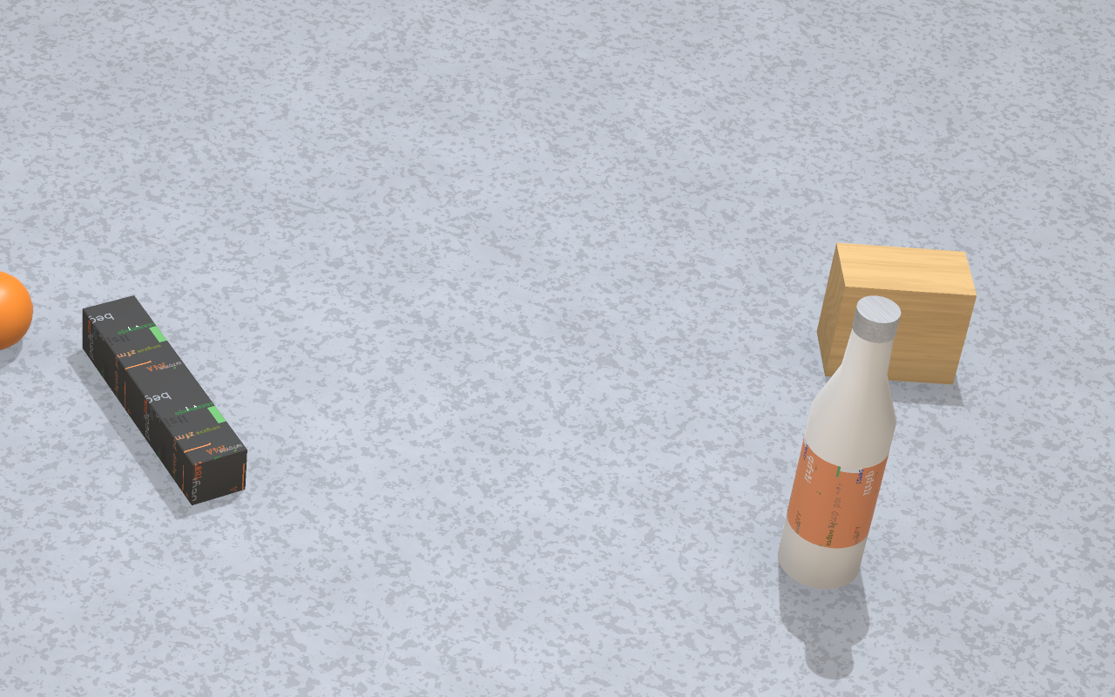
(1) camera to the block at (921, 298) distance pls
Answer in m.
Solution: ~2.02 m.
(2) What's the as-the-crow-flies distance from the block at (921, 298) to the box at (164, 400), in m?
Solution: ~0.59 m.
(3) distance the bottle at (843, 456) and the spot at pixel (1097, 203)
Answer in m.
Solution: ~0.61 m.
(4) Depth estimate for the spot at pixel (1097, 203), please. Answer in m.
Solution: ~2.30 m.
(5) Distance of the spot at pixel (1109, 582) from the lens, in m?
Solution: ~1.91 m.
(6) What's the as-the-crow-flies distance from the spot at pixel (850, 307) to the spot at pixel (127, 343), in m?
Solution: ~0.55 m.
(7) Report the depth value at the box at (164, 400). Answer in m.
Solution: ~1.89 m.
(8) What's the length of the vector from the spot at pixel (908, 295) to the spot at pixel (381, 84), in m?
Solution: ~0.56 m.
